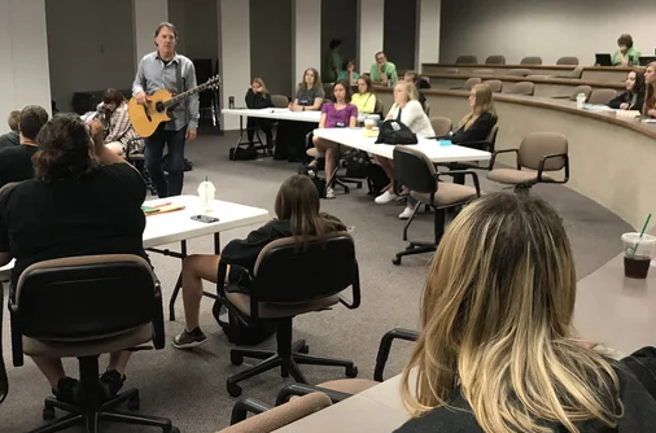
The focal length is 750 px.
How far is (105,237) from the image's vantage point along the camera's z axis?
2.79 m

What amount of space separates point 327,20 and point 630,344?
620 inches

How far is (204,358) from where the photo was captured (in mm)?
3751

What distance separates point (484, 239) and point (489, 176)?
529cm

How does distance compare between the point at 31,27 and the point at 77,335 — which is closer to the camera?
the point at 77,335

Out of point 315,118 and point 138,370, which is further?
point 315,118

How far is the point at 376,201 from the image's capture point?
7216mm

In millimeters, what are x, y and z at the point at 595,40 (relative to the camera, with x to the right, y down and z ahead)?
(5711, -3766, 16415)

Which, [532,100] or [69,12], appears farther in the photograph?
[69,12]

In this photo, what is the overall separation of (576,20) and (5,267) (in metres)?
15.8

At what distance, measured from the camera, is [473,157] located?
584cm

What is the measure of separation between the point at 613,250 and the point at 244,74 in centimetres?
886

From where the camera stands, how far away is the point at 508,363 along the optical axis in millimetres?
1123

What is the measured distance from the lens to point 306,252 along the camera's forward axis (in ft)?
10.1

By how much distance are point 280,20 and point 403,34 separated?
12.6ft

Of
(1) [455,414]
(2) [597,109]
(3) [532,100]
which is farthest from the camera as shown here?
(3) [532,100]

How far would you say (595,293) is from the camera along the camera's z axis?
2.56 metres

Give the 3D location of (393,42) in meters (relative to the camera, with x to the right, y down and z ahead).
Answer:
(1.60, -4.29, 18.52)

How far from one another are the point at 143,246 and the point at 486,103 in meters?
4.47

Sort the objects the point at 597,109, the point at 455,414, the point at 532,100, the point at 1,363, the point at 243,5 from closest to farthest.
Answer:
the point at 455,414 < the point at 1,363 < the point at 597,109 < the point at 532,100 < the point at 243,5

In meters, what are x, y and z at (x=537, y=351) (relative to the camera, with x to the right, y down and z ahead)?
(0.30, 0.20, 1.12)

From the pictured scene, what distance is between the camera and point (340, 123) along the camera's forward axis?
26.3 ft

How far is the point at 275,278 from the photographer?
10.0 feet
